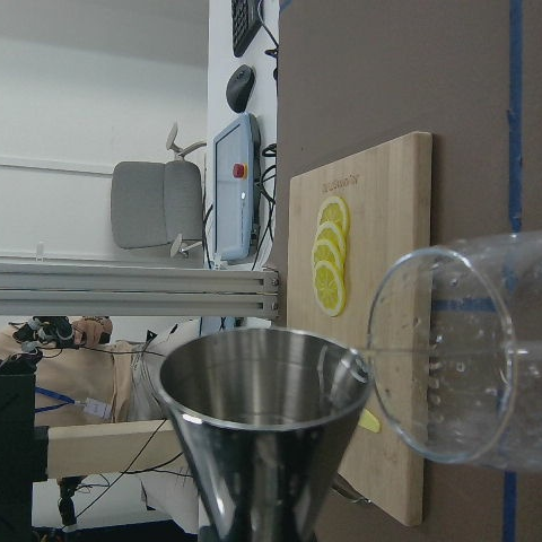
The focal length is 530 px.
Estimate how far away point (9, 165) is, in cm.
243.5
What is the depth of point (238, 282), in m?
0.693
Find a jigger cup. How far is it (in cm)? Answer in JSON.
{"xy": [256, 448], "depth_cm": 17.0}
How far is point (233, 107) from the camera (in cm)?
117.2
